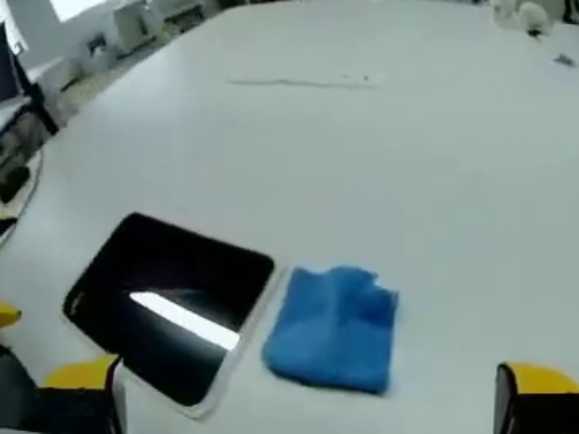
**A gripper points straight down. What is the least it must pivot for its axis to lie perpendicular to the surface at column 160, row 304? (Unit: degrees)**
Approx. 0°.

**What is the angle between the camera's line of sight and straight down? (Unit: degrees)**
Approx. 43°.

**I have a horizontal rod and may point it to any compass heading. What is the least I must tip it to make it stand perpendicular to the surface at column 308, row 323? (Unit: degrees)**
Approx. 70°.

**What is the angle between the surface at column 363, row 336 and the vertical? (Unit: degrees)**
Approx. 70°.

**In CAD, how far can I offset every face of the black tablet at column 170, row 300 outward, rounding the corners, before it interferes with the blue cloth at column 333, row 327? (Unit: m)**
Approx. 0.03 metres.

